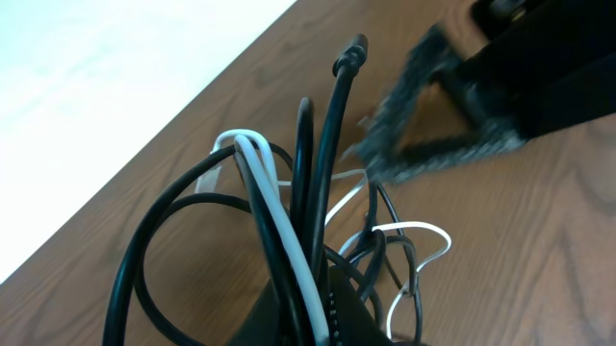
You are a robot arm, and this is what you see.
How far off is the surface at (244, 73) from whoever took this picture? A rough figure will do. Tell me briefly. 54 cm, roughly.
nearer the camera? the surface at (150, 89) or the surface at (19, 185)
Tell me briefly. The surface at (19, 185), I think.
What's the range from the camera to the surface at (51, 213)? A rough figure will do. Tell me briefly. 40 cm from the camera.
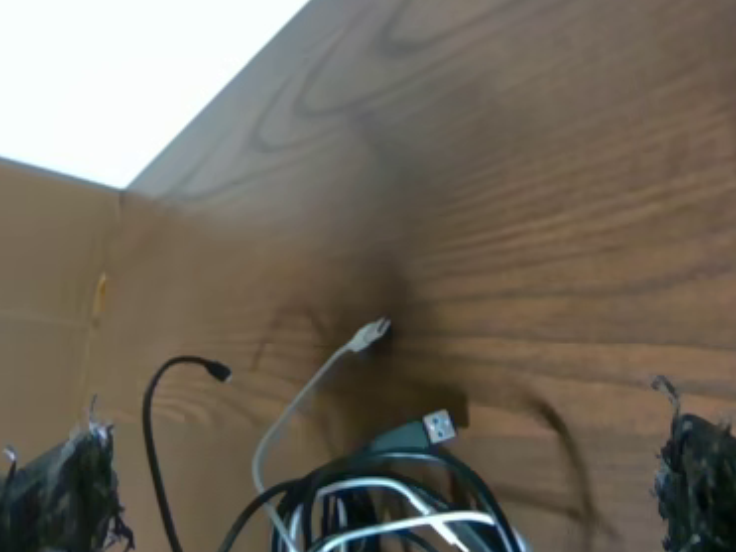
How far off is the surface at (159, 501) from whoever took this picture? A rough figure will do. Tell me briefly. 58 cm, roughly.
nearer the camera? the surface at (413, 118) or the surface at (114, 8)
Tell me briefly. The surface at (413, 118), I think.
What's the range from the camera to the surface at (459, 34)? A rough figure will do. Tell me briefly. 35 cm from the camera.
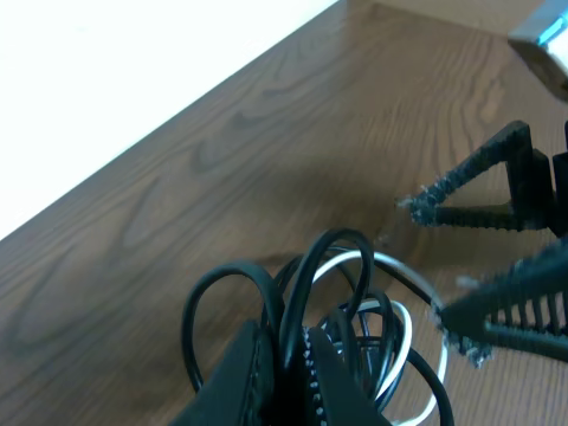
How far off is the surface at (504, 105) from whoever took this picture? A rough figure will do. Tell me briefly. 54 cm, roughly.
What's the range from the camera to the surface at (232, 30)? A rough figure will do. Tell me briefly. 53 cm from the camera.
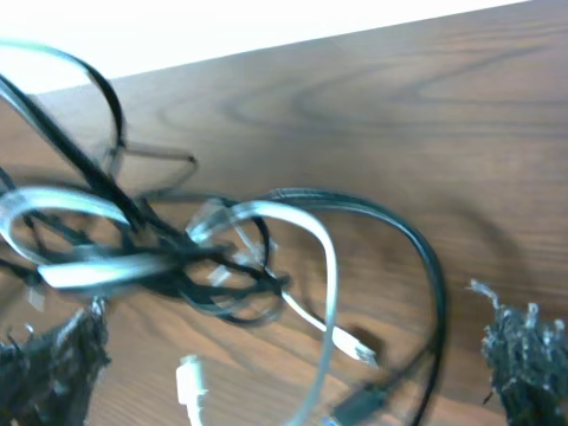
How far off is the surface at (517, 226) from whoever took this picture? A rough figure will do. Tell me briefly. 22 cm, roughly.
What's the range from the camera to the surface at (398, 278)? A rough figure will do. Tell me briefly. 24 cm from the camera.
